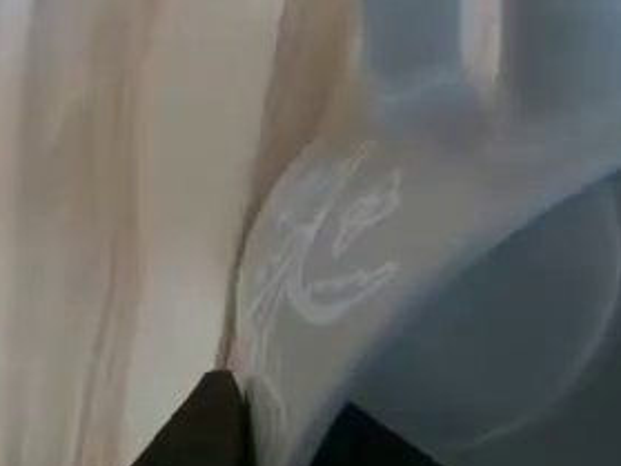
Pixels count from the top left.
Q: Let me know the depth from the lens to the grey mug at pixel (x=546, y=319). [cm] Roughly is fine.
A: Maybe 15 cm.
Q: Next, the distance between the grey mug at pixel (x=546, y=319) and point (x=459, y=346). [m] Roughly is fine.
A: I get 0.02 m.
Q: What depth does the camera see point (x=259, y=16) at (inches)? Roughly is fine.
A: Point (x=259, y=16) sits about 5 in away.
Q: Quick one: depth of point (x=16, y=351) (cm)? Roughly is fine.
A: I'd say 14 cm.
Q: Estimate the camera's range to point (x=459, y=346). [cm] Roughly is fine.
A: Looks like 15 cm.
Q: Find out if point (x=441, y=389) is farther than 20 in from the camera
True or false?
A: False.
